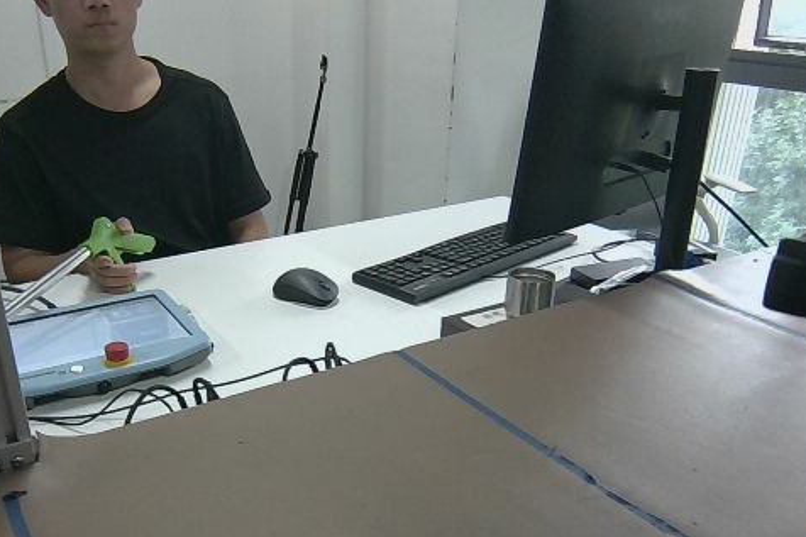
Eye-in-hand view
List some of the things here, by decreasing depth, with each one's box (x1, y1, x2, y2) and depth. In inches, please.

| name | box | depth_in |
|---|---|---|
| black keyboard | [352, 224, 576, 303] | 50.3 |
| black computer mouse | [273, 268, 339, 307] | 47.1 |
| silver metal cup | [505, 268, 555, 318] | 37.7 |

